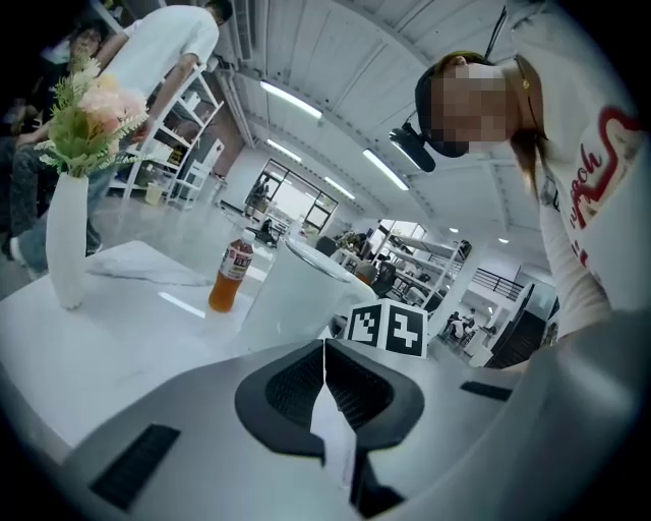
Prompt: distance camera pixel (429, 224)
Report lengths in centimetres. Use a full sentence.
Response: The range from the camera to pixel (429, 224) is 384.5 cm.

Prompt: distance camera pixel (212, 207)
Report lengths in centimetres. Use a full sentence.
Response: The range from the camera to pixel (212, 207) is 360.2 cm.

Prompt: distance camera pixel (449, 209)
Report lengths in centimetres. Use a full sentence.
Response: The range from the camera to pixel (449, 209) is 300.3 cm.

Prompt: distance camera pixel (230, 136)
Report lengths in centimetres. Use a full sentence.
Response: The range from the camera to pixel (230, 136) is 354.3 cm.

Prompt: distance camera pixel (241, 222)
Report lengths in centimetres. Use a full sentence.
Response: The range from the camera to pixel (241, 222) is 386.3 cm.

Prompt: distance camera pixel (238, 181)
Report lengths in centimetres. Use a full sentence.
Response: The range from the camera to pixel (238, 181) is 501.4 cm.

